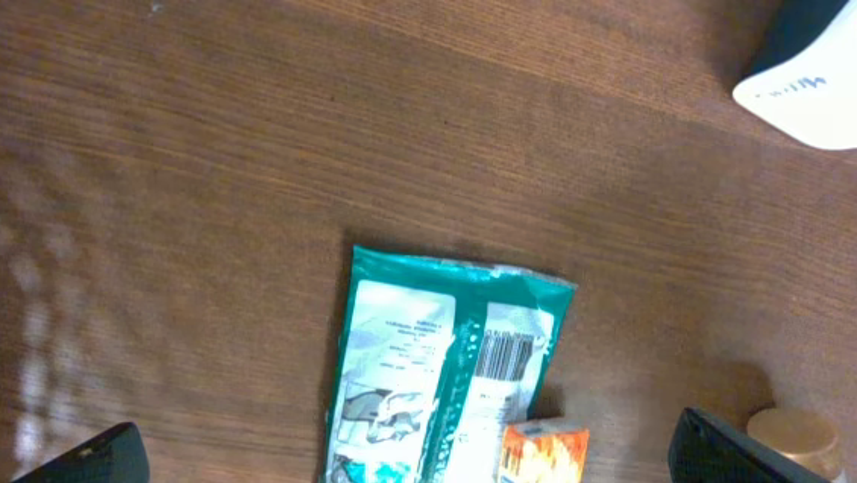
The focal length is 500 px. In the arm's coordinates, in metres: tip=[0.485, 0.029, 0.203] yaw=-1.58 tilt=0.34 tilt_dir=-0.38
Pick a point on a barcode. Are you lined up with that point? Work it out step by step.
Barcode: at (508, 347)
Going straight down, the gripper lands at: (353, 284)
Offset right in the image: about 0.095 m
Offset up in the image: about -0.039 m
Image right, in the arm's axes = (cos(yaw), sin(yaw)) = (cos(-1.58), sin(-1.58)) = (-0.009, -1.000)
Image up, in the arm's axes = (-sin(yaw), cos(yaw)) = (1.000, -0.009)
Move = offset right * image right + offset up * image up = 0.095 * (-0.009, -1.000) + (-0.039) * (1.000, -0.009) = (-0.040, -0.095) m
Target = tip + move = (0.485, 0.029) + (-0.040, -0.095) = (0.445, -0.066) m
Length of the move = sqrt((-0.040)^2 + (-0.095)^2) = 0.103 m
Lined up (within 0.02 m)? 0.103 >= 0.02, so no
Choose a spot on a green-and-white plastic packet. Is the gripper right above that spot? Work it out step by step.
Green-and-white plastic packet: at (451, 331)
Going straight down, the gripper lands at: (353, 284)
Offset right in the image: about 0.058 m
Offset up in the image: about -0.028 m
Image right, in the arm's axes = (cos(yaw), sin(yaw)) = (cos(-1.58), sin(-1.58)) = (-0.009, -1.000)
Image up, in the arm's axes = (-sin(yaw), cos(yaw)) = (1.000, -0.009)
Move = offset right * image right + offset up * image up = 0.058 * (-0.009, -1.000) + (-0.028) * (1.000, -0.009) = (-0.029, -0.058) m
Target = tip + move = (0.485, 0.029) + (-0.029, -0.058) = (0.456, -0.029) m
Length of the move = sqrt((-0.029)^2 + (-0.058)^2) = 0.065 m
Lined up (within 0.02 m)? 0.065 >= 0.02, so no
